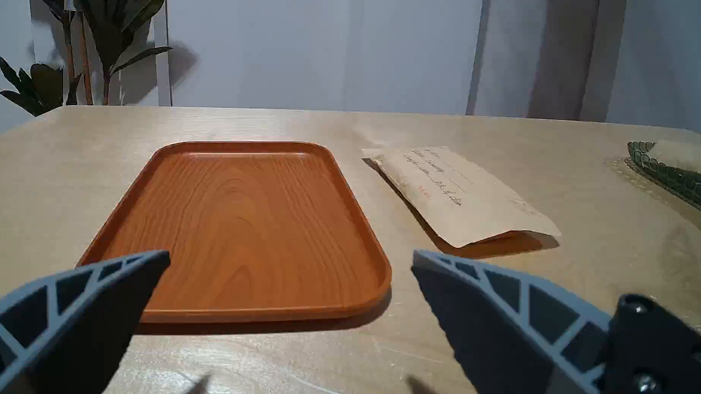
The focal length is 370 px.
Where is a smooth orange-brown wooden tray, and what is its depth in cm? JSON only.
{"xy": [261, 223], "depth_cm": 25.4}
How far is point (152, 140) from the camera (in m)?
0.42
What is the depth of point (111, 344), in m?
0.08
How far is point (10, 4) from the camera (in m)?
1.45
